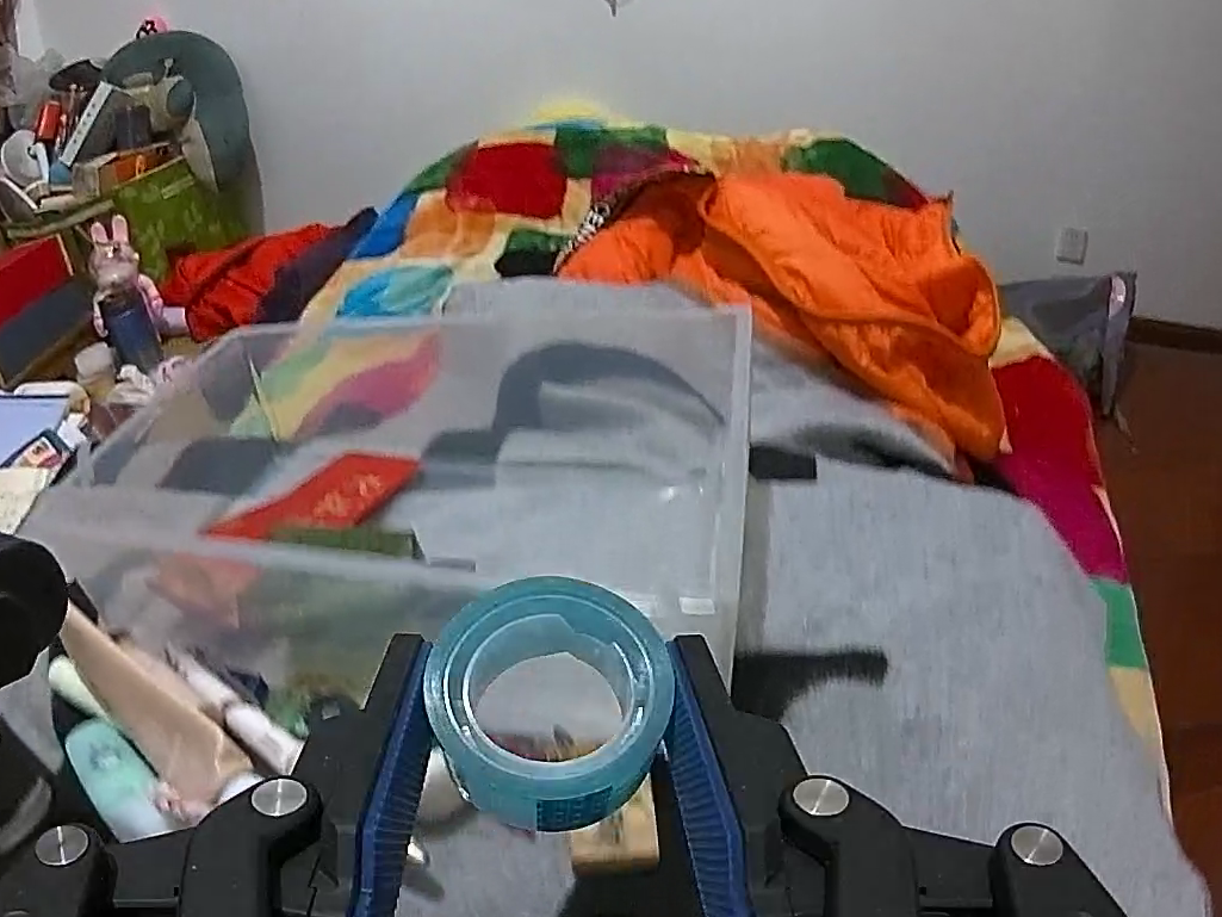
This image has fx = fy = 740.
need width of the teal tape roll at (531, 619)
37mm, roughly.
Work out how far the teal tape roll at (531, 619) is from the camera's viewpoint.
It's 118mm away.
